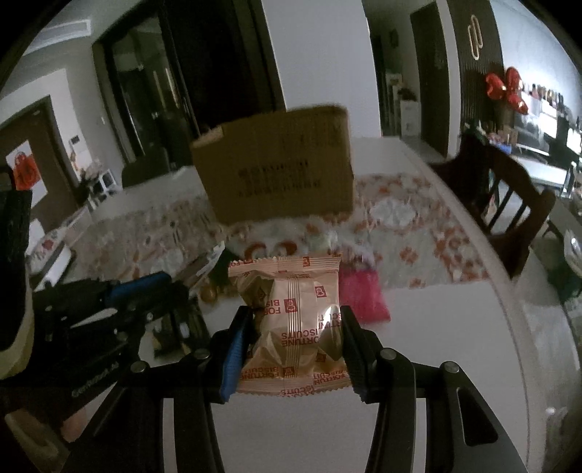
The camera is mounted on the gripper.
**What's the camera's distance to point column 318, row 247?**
28.3 cm.

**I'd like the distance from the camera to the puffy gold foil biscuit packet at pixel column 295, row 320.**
10.1 cm.

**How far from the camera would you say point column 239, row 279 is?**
12.0 cm.

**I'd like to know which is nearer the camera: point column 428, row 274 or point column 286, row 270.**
Point column 286, row 270.

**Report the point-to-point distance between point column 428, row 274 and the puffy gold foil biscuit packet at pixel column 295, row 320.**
19.7 cm.

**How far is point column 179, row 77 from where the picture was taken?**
111.9 cm.

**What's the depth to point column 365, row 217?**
32.2 cm.

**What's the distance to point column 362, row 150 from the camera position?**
53.8 cm.

